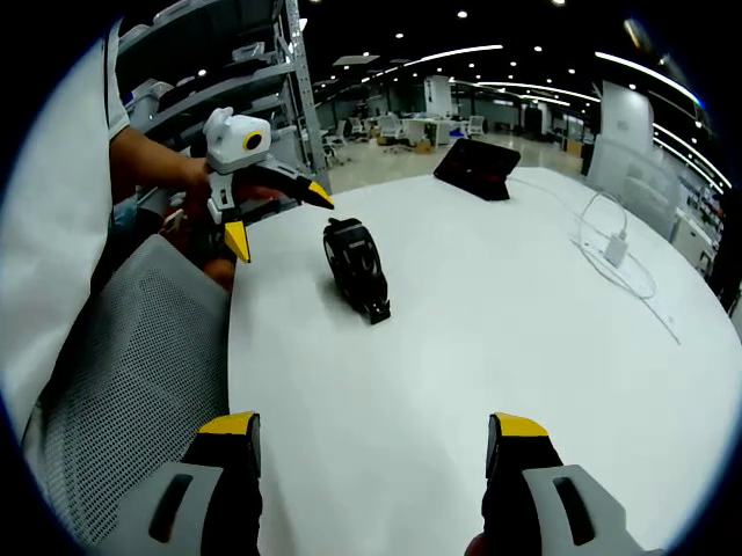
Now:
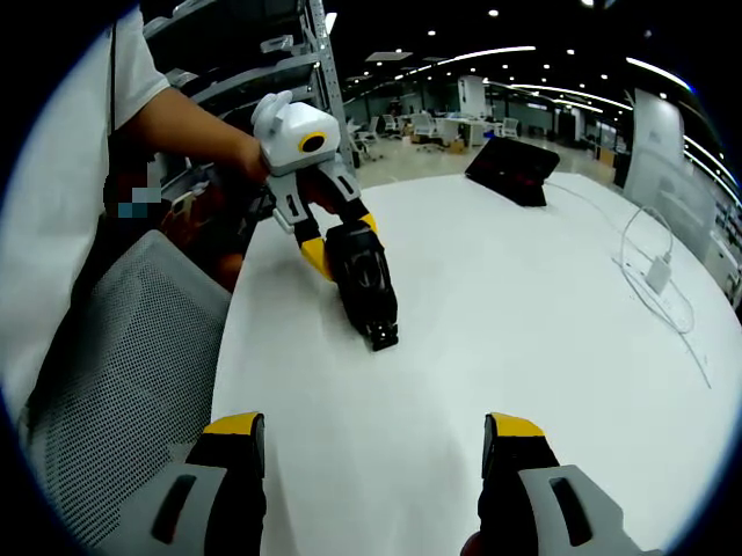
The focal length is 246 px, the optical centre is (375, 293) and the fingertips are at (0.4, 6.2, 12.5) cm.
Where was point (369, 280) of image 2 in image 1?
[366, 265]
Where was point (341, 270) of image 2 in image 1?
[341, 257]
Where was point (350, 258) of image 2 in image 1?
[349, 247]
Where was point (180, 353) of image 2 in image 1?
[187, 349]
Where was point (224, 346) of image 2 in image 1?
[231, 340]
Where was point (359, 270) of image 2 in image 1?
[358, 256]
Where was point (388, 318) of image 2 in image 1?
[381, 296]
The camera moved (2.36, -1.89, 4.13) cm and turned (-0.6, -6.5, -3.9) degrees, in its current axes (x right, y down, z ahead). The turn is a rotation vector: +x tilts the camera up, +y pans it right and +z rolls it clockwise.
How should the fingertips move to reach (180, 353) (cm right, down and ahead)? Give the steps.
In image 1: (187, 349)
Lens distortion: too large to triangulate
Depth by eye ≈ 21.2 cm
Right of the camera ≈ -22.5 cm
Down from the camera ≈ 7.0 cm
Offset = (right, down, depth) - fingertips = (-22.5, 7.0, 21.2) - (0.4, 6.2, 12.5) = (-22.9, 0.8, 8.7) cm
Between the fingers? no
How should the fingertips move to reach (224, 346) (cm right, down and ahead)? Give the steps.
In image 1: (231, 340)
Lens distortion: too large to triangulate
Depth by eye ≈ 23.2 cm
Right of the camera ≈ -16.7 cm
Down from the camera ≈ 5.9 cm
Offset = (right, down, depth) - fingertips = (-16.7, 5.9, 23.2) - (0.4, 6.2, 12.5) = (-17.1, -0.3, 10.7) cm
Between the fingers? no
